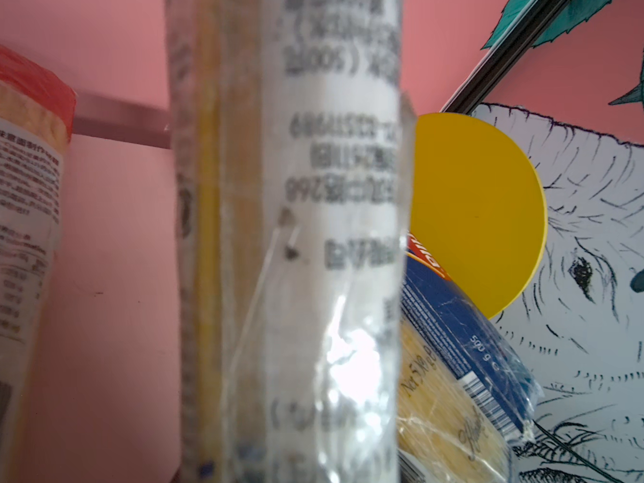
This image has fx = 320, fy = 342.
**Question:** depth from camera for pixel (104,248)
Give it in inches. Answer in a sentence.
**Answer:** From the viewpoint of this photo, pixel (104,248) is 5.8 in away.

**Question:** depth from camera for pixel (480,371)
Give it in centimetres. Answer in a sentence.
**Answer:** Relative to the camera, pixel (480,371) sits at a depth of 21.7 cm.

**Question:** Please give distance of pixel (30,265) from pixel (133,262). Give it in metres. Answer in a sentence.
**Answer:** Measured in 3D, the distance from pixel (30,265) to pixel (133,262) is 0.051 m.

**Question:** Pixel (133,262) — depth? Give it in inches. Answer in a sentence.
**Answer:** In this image, the depth of pixel (133,262) is roughly 6.0 in.

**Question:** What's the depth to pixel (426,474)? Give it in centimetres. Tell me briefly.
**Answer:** The distance between the lens and pixel (426,474) is 15.3 cm.

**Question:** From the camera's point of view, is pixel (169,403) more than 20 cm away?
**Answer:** No.

